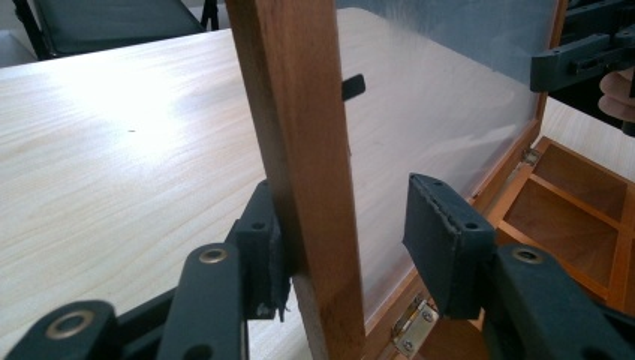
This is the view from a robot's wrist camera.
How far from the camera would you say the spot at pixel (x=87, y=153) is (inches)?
9.0 inches
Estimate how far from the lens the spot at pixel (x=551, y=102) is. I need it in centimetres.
44.3 centimetres
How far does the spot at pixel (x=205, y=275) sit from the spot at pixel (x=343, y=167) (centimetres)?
3.4 centimetres
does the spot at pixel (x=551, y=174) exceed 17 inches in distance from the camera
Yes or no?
no
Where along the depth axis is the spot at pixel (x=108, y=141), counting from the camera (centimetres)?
24.0 centimetres
